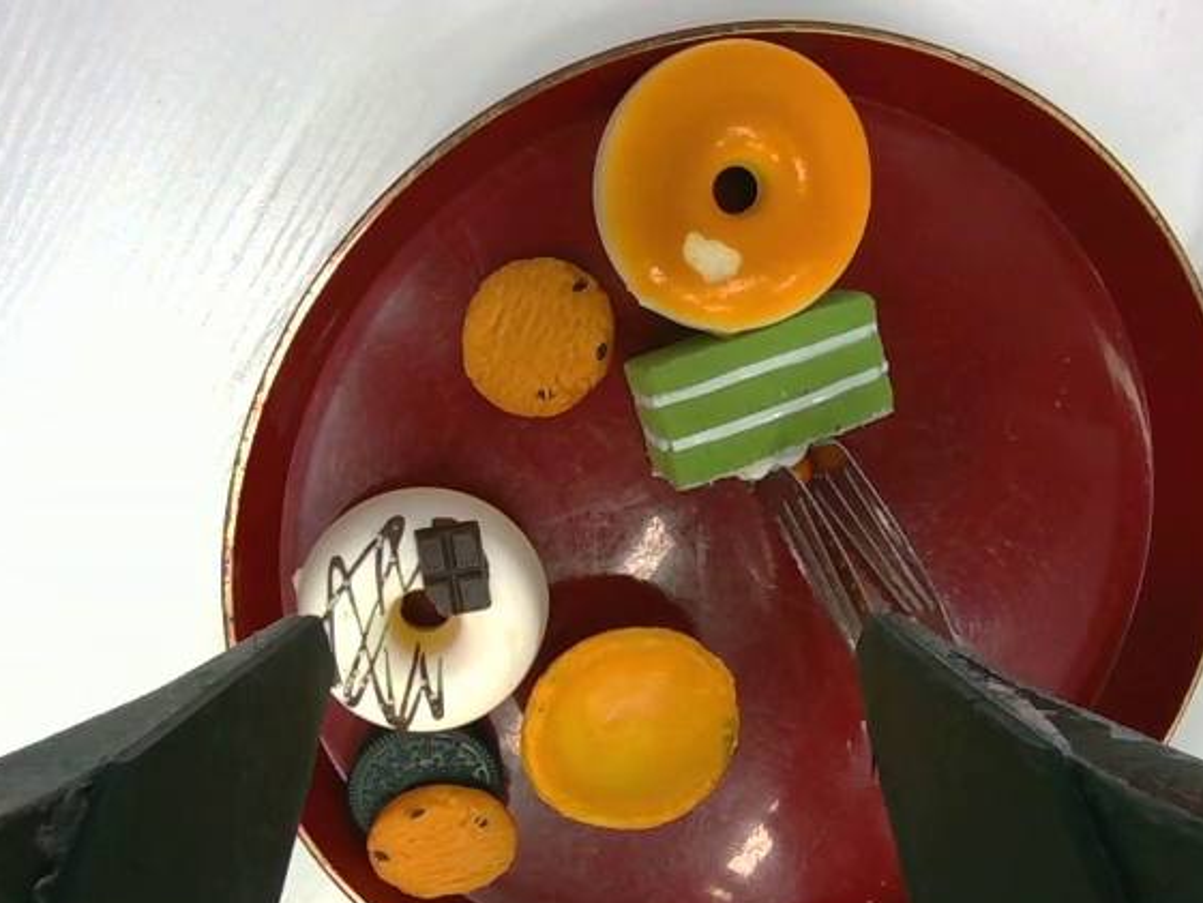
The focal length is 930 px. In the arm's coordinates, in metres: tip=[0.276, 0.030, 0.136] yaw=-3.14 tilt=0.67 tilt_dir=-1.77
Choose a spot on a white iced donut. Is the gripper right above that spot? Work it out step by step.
White iced donut: at (427, 665)
Where the gripper would land: (527, 489)
Offset right in the picture ≈ -0.030 m
Offset up in the picture ≈ -0.041 m
Picture right, in the arm's axes = (cos(yaw), sin(yaw)) = (cos(-3.14), sin(-3.14)) = (-1.000, -0.002)
Picture up, in the arm's axes = (-sin(yaw), cos(yaw)) = (0.002, -1.000)
Move = offset right × picture right + offset up × picture up = -0.030 × (-1.000, -0.002) + (-0.041) × (0.002, -1.000) = (0.030, 0.041) m
Goal = tip + move = (0.276, 0.030) + (0.030, 0.041) = (0.306, 0.071) m
Length of the move = √(0.030² + 0.041²) = 0.051 m
Lined up (within 0.02 m)? 0.051 ≥ 0.02, so no
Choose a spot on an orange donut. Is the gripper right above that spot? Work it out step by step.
Orange donut: at (732, 159)
Where the gripper would land: (527, 489)
Offset right in the picture ≈ 0.049 m
Offset up in the picture ≈ 0.087 m
Picture right, in the arm's axes = (cos(yaw), sin(yaw)) = (cos(-3.14), sin(-3.14)) = (-1.000, -0.002)
Picture up, in the arm's axes = (-sin(yaw), cos(yaw)) = (0.002, -1.000)
Move = offset right × picture right + offset up × picture up = 0.049 × (-1.000, -0.002) + 0.087 × (0.002, -1.000) = (-0.049, -0.087) m
Goal = tip + move = (0.276, 0.030) + (-0.049, -0.087) = (0.227, -0.057) m
Length of the move = √((-0.049)² + (-0.087)²) = 0.100 m
Lined up (within 0.02 m)? 0.100 ≥ 0.02, so no
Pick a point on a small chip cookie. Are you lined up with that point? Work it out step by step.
Small chip cookie: at (541, 316)
Where the gripper would land: (527, 489)
Offset right in the picture ≈ 0.004 m
Offset up in the picture ≈ 0.049 m
Picture right, in the arm's axes = (cos(yaw), sin(yaw)) = (cos(-3.14), sin(-3.14)) = (-1.000, -0.002)
Picture up, in the arm's axes = (-sin(yaw), cos(yaw)) = (0.002, -1.000)
Move = offset right × picture right + offset up × picture up = 0.004 × (-1.000, -0.002) + 0.049 × (0.002, -1.000) = (-0.004, -0.049) m
Goal = tip + move = (0.276, 0.030) + (-0.004, -0.049) = (0.272, -0.019) m
Length of the move = √((-0.004)² + (-0.049)²) = 0.049 m
Lined up (within 0.02 m)? 0.049 ≥ 0.02, so no
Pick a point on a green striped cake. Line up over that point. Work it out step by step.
Green striped cake: at (751, 395)
Where the gripper would land: (527, 489)
Offset right in the picture ≈ 0.056 m
Offset up in the picture ≈ 0.029 m
Picture right, in the arm's axes = (cos(yaw), sin(yaw)) = (cos(-3.14), sin(-3.14)) = (-1.000, -0.002)
Picture up, in the arm's axes = (-sin(yaw), cos(yaw)) = (0.002, -1.000)
Move = offset right × picture right + offset up × picture up = 0.056 × (-1.000, -0.002) + 0.029 × (0.002, -1.000) = (-0.056, -0.029) m
Goal = tip + move = (0.276, 0.030) + (-0.056, -0.029) = (0.220, 0.001) m
Length of the move = √((-0.056)² + (-0.029)²) = 0.063 m
Lined up before the move (within 0.02 m)? 0.063 ≥ 0.02, so no
